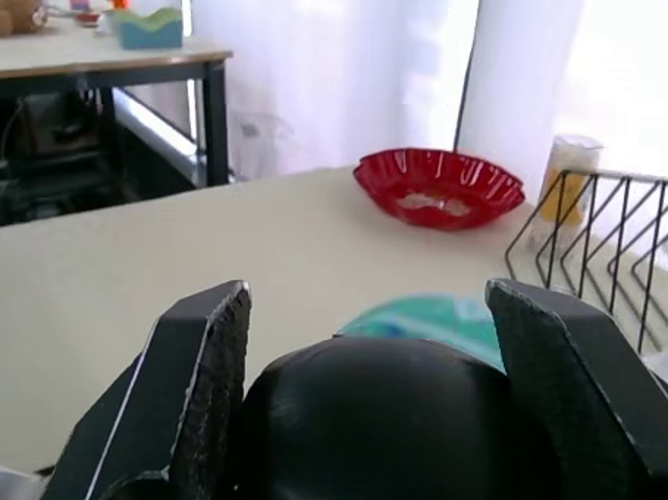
In the comparison between the spot at (22, 236) and the spot at (466, 74), the closer to the camera is the spot at (22, 236).
For the spot at (9, 241) versus the spot at (231, 310), the deeper object is the spot at (9, 241).
The spot at (526, 266) sits 70.2 centimeters from the camera.
The distance from the camera to the spot at (364, 175) is 85.2 centimeters.
